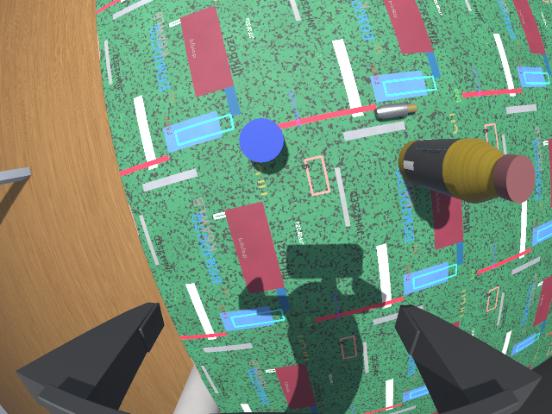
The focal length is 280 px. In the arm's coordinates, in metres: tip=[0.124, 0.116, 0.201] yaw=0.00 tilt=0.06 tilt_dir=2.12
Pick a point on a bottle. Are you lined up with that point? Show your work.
Bottle: at (467, 170)
Where the gripper would land: (286, 208)
Offset right in the image ≈ 0.127 m
Offset up in the image ≈ 0.056 m
Image right, in the arm's axes = (cos(yaw), sin(yaw)) = (cos(0.00), sin(0.00)) = (1.000, 0.000)
Image up, in the arm's axes = (-sin(yaw), cos(yaw)) = (0.000, 1.000)
Move = offset right × image right + offset up × image up = 0.127 × (1.000, 0.000) + 0.056 × (0.000, 1.000) = (0.127, 0.056) m
Target = tip + move = (0.124, 0.116) + (0.127, 0.056) = (0.251, 0.172) m
Distance to move = √(0.127² + 0.056²) = 0.139 m
Lined up (within 0.02 m)? 0.139 ≥ 0.02, so no
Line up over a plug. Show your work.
Plug: at (394, 109)
Where the gripper would land: (286, 208)
Offset right in the image ≈ 0.111 m
Offset up in the image ≈ 0.109 m
Image right, in the arm's axes = (cos(yaw), sin(yaw)) = (cos(0.00), sin(0.00)) = (1.000, 0.000)
Image up, in the arm's axes = (-sin(yaw), cos(yaw)) = (0.000, 1.000)
Move = offset right × image right + offset up × image up = 0.111 × (1.000, 0.000) + 0.109 × (0.000, 1.000) = (0.111, 0.109) m
Target = tip + move = (0.124, 0.116) + (0.111, 0.109) = (0.235, 0.225) m
Distance to move = √(0.111² + 0.109²) = 0.156 m
Lined up already (within 0.02 m)? 0.156 ≥ 0.02, so no
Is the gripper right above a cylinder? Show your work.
Cylinder: at (261, 140)
Where the gripper would land: (286, 208)
Offset right in the image ≈ -0.023 m
Offset up in the image ≈ 0.072 m
Image right, in the arm's axes = (cos(yaw), sin(yaw)) = (cos(0.00), sin(0.00)) = (1.000, 0.000)
Image up, in the arm's axes = (-sin(yaw), cos(yaw)) = (0.000, 1.000)
Move = offset right × image right + offset up × image up = -0.023 × (1.000, 0.000) + 0.072 × (0.000, 1.000) = (-0.023, 0.072) m
Target = tip + move = (0.124, 0.116) + (-0.023, 0.072) = (0.101, 0.188) m
Distance to move = √((-0.023)² + 0.072²) = 0.076 m
Lined up (within 0.02 m)? 0.076 ≥ 0.02, so no
